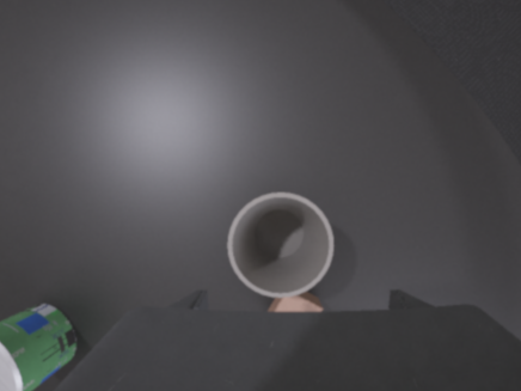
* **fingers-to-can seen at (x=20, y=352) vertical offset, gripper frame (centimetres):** down: 9.7
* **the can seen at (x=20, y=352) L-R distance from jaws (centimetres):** left: 23.5
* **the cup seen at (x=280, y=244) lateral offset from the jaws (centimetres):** left: 0.7
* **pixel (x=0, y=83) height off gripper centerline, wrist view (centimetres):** up: 17.2
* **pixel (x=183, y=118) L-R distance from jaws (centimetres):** left: 10.0
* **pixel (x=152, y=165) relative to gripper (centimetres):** left: 13.0 / up: 5.6 / forward: 18.2
